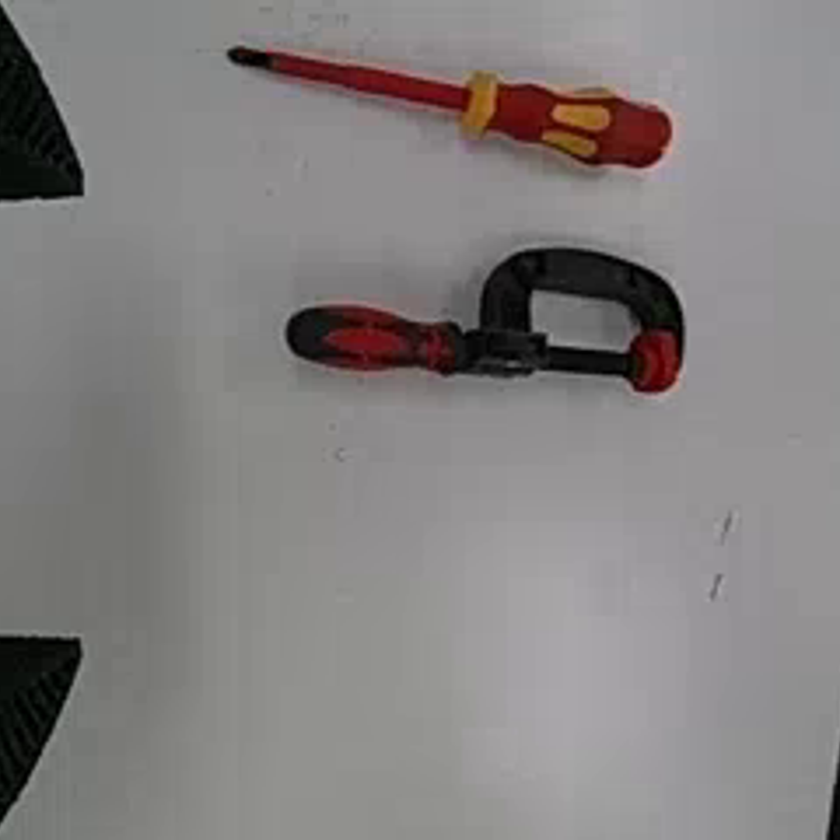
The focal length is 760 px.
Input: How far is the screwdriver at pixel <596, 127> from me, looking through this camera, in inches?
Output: 12.9 inches.
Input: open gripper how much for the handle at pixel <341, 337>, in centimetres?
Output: 2.4 centimetres.
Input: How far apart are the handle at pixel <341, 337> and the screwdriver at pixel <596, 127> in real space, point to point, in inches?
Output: 5.8 inches.
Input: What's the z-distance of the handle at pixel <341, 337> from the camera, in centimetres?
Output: 29.6 centimetres.
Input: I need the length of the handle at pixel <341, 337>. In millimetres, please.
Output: 74 millimetres.
